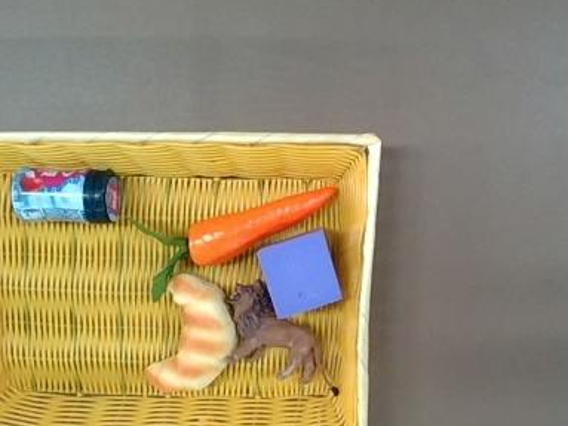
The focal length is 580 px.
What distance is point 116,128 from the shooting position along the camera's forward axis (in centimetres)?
56.6

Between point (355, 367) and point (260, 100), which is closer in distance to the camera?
point (355, 367)

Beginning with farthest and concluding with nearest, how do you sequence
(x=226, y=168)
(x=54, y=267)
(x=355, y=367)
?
(x=54, y=267) > (x=226, y=168) > (x=355, y=367)

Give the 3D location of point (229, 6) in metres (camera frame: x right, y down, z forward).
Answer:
(-0.048, -0.187, 0.548)

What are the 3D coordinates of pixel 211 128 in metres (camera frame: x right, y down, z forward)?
(-0.066, -0.078, 0.556)

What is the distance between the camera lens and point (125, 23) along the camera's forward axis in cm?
55.8

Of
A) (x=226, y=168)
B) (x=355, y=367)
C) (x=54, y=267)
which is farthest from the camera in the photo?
(x=54, y=267)

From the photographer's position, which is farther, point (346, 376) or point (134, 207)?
point (134, 207)

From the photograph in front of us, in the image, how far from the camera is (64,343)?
0.585 m

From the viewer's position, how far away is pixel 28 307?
58.5 centimetres

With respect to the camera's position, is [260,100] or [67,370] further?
[67,370]

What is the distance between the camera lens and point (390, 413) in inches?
21.92

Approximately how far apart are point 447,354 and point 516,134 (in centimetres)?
22.4

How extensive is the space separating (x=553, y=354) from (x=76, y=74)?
53.0 cm

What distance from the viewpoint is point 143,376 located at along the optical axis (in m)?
0.579

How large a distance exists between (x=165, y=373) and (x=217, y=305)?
0.283 feet

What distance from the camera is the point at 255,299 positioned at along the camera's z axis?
0.535m

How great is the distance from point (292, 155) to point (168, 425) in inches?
10.95

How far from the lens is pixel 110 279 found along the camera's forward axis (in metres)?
0.576

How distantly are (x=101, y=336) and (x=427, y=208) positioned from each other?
13.45 inches

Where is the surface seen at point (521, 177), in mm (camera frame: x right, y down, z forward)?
(227, -35, 530)

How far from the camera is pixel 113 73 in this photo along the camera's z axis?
1.846 ft

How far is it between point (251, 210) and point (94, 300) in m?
0.184
